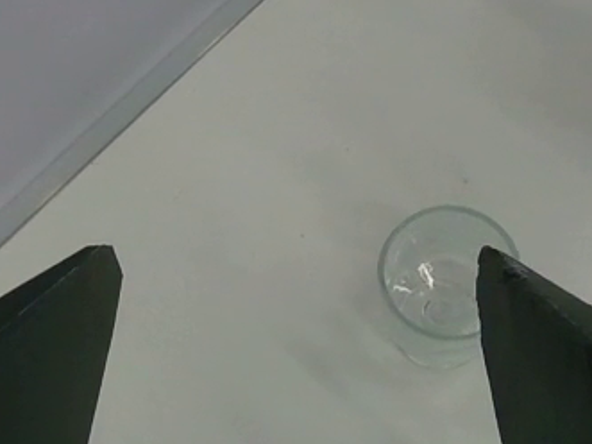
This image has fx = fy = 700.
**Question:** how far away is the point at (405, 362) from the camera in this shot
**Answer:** The point at (405, 362) sits about 434 mm away.

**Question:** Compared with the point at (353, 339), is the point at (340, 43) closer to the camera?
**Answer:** nope

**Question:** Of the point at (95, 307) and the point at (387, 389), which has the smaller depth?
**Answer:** The point at (95, 307).

